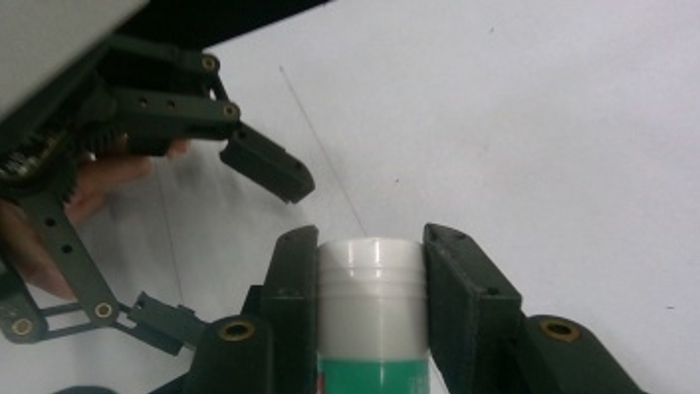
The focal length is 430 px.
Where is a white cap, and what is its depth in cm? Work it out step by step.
Position in the image: (371, 274)
Edge pixels: (372, 238), (372, 359)
Size in pixels = 359 − 238 = 121 px
Actual size ≈ 2.1 cm
Distance = focal length × actual size / size in pixels = 430 × 2.1 / 121 = 7.5 cm
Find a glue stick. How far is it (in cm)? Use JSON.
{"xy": [371, 391], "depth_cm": 7.1}
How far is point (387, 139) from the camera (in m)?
0.232
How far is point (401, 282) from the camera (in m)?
0.077
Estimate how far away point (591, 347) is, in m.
0.064
